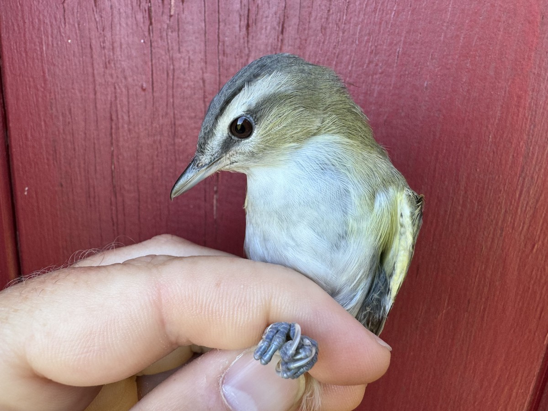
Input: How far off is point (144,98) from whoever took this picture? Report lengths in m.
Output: It's 0.112 m away.
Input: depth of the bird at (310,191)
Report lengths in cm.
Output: I'd estimate 9.6 cm.
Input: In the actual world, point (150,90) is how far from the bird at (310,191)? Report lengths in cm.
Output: My estimate is 4.4 cm.
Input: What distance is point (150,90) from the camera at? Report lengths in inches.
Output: 4.4 in or so.
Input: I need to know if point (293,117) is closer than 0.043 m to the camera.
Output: No
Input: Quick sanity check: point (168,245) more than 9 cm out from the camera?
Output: Yes
